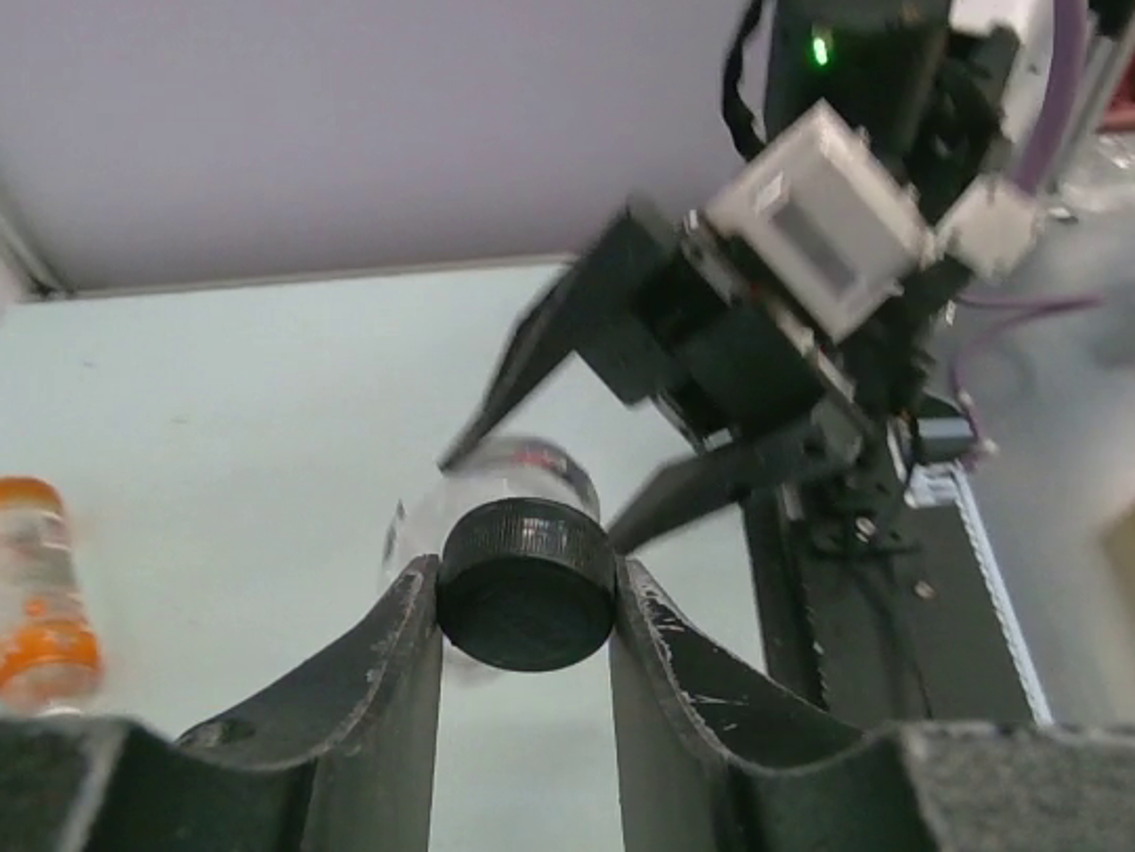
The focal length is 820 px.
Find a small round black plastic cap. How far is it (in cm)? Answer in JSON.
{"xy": [529, 565], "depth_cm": 12.7}
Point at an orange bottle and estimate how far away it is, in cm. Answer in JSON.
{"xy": [40, 657], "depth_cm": 51.7}
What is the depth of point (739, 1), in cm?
65.8
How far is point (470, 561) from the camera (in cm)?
12.9
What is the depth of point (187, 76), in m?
0.708
